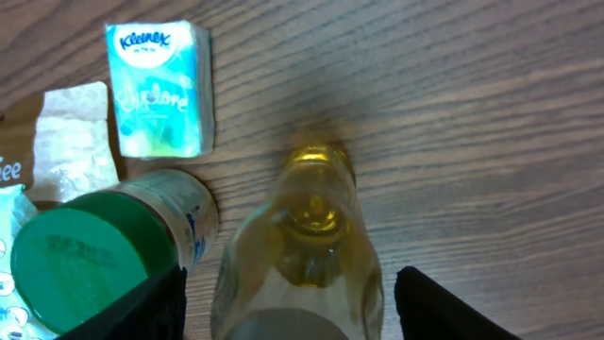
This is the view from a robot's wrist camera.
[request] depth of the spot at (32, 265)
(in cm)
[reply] ~13.3 centimeters
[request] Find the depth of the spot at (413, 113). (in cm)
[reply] ~18.3 centimeters
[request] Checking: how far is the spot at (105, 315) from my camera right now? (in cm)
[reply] ~6.3 centimeters
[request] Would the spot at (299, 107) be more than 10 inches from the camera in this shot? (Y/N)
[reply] N
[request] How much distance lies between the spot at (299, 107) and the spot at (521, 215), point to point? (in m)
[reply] ~0.152 meters
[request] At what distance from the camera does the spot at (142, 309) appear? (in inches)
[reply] ~2.6 inches
